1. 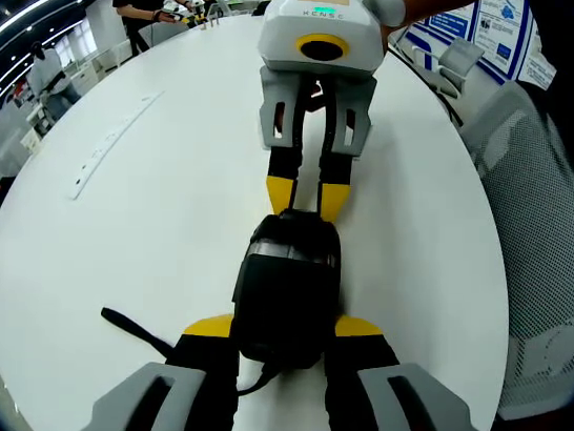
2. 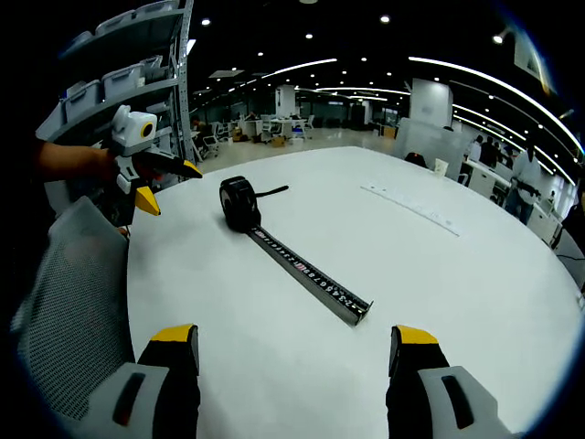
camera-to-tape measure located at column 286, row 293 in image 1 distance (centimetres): 8
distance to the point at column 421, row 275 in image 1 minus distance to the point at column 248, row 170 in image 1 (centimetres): -7
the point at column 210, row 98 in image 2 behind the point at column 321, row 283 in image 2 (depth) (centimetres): 434
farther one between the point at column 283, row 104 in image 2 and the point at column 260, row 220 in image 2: point at column 283, row 104 in image 2
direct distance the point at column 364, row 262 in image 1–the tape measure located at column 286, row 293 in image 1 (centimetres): 12
